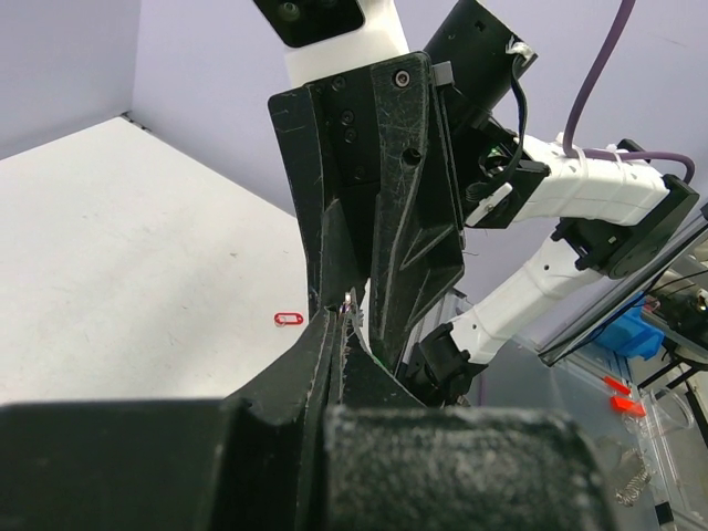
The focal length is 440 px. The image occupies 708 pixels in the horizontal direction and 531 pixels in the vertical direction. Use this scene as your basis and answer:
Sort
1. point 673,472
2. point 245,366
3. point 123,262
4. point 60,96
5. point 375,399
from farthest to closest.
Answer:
point 673,472, point 60,96, point 123,262, point 245,366, point 375,399

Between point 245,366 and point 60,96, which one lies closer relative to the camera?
point 245,366

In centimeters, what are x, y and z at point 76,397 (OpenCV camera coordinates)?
(-31.4, 14.5, 49.1)

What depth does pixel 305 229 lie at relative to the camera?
0.597 ft

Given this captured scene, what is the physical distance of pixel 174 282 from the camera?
2.162ft

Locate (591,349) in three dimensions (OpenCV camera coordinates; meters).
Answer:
(0.582, 0.190, 1.048)

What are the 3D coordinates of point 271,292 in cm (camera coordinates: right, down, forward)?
(-13.3, 3.7, 72.4)

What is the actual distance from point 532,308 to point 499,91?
34.4 cm

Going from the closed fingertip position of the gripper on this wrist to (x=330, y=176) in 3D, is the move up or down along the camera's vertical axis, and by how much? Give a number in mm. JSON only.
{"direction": "up", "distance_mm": 58}

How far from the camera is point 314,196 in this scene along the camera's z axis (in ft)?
0.604

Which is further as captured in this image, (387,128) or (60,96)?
(60,96)

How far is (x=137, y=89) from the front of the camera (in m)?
0.906

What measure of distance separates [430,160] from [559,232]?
388 millimetres

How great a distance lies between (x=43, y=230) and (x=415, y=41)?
62.8 centimetres

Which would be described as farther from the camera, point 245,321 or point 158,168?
point 158,168

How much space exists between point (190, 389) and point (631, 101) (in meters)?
0.744

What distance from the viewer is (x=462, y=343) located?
58.7 centimetres

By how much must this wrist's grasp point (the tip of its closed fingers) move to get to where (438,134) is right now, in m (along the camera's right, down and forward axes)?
(0.042, -0.075, 0.034)

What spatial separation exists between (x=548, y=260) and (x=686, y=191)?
152 mm

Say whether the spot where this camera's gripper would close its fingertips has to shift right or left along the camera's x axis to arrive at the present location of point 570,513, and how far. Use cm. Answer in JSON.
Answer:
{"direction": "right", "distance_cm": 2.0}

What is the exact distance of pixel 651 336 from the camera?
104.0 centimetres

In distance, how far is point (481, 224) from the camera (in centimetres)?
31.8

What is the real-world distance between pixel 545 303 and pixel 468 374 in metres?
0.146

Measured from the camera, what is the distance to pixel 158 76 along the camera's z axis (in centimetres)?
87.4

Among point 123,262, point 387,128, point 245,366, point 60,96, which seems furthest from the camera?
point 60,96

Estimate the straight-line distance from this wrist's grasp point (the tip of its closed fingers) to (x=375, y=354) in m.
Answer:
0.018

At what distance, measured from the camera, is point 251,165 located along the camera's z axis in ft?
2.999
